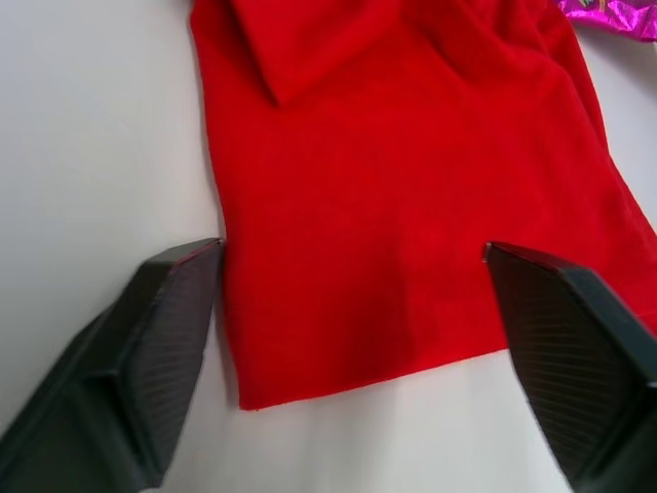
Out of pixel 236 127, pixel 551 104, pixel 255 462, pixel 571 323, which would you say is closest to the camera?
pixel 571 323

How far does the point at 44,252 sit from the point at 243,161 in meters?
0.052

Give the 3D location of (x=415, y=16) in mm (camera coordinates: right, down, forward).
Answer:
(38, -100, 175)

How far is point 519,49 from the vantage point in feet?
0.635

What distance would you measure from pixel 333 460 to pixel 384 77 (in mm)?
129

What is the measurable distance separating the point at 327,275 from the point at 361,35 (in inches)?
3.60

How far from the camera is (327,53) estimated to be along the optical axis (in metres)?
0.128

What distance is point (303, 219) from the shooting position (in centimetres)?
10.8

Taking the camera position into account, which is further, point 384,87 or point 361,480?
point 384,87

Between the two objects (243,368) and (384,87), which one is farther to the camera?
(384,87)

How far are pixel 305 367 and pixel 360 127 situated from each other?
0.078 m

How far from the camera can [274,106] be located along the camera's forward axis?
4.67 inches

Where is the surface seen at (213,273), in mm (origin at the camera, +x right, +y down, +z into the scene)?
(-26, 7, 92)

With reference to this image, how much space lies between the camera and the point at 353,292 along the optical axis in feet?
0.353

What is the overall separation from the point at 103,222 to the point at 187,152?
0.090ft

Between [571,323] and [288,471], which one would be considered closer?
[571,323]

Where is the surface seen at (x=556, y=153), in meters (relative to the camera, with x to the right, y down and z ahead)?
(0.106, -0.042, 0.184)

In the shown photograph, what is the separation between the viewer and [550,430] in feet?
0.238

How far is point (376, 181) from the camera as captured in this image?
0.407ft

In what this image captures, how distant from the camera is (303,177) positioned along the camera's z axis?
0.371 feet

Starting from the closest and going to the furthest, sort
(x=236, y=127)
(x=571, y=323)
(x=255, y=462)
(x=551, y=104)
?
1. (x=571, y=323)
2. (x=255, y=462)
3. (x=236, y=127)
4. (x=551, y=104)

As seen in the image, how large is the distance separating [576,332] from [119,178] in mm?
100

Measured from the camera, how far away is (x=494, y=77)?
0.182 meters
